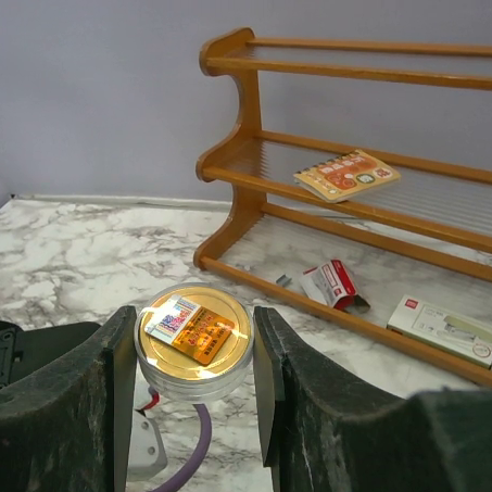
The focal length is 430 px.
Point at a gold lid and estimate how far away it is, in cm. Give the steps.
Position in the image: (169, 361)
Edge pixels: (141, 316), (247, 348)
Size in the image = √((247 - 141)² + (348 - 316)²) = 111 px
Actual size ≈ 3.6 cm
Distance = focal length · actual size / size in the image = 430 · 3.6 / 111 = 13.9 cm
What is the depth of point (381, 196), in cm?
49.3
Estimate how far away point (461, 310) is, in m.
0.54
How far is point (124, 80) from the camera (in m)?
0.73
